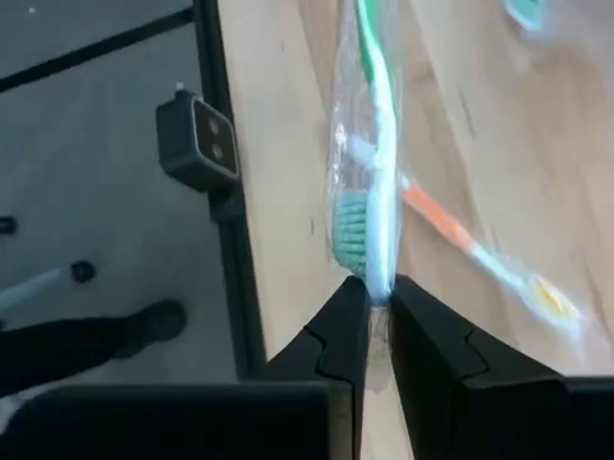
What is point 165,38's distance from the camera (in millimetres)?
1382

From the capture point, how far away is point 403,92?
260 millimetres

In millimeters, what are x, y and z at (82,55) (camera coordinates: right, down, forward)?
(-766, -600, 1484)

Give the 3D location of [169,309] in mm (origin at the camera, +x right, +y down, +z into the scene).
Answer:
(-371, 217, 1167)

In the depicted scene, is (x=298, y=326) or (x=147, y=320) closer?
(x=298, y=326)

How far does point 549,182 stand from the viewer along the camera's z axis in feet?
0.72

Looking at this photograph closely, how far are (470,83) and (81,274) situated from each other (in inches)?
50.26

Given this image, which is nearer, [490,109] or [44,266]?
[490,109]

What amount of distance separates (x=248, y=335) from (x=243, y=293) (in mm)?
26

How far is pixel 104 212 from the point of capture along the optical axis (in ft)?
4.31

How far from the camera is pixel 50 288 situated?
1319 mm

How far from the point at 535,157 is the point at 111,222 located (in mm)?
1287

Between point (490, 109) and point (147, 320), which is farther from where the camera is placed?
point (147, 320)

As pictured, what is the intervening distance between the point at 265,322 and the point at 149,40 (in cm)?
142.2

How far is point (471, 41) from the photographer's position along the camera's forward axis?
0.25m

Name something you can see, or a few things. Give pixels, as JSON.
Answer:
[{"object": "green wrapped toothbrush", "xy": [372, 192]}]

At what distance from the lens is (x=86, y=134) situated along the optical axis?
1403 mm

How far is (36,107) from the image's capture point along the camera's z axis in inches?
59.06
